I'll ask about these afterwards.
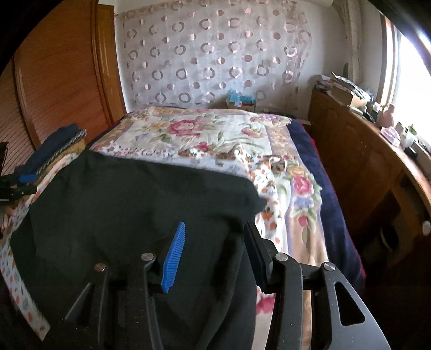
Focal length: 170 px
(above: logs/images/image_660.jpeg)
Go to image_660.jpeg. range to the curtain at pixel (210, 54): 1.49 metres
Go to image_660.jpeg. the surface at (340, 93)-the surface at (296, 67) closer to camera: the surface at (340, 93)
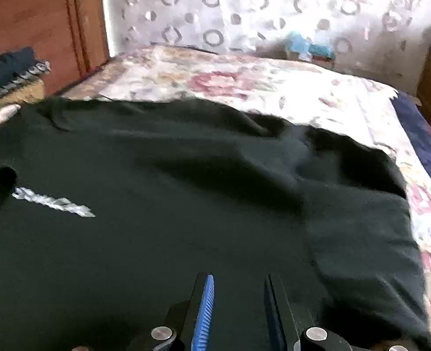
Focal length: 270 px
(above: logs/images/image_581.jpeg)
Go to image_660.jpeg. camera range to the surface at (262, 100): 1.81 metres
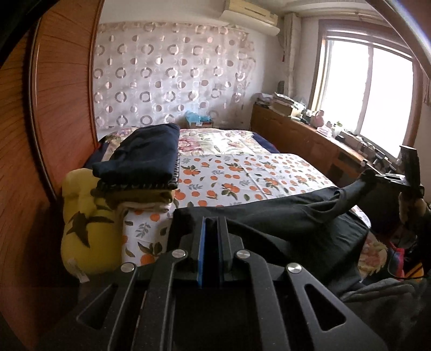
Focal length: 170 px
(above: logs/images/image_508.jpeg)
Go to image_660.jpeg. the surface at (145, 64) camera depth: 1.58 metres
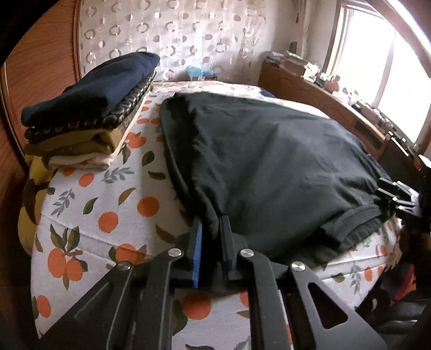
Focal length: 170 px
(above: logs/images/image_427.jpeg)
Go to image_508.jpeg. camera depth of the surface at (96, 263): 0.27 metres
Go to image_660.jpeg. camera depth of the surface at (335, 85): 1.07 metres
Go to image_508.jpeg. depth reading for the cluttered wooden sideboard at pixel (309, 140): 1.49 metres
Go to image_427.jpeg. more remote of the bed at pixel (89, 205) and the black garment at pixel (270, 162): the black garment
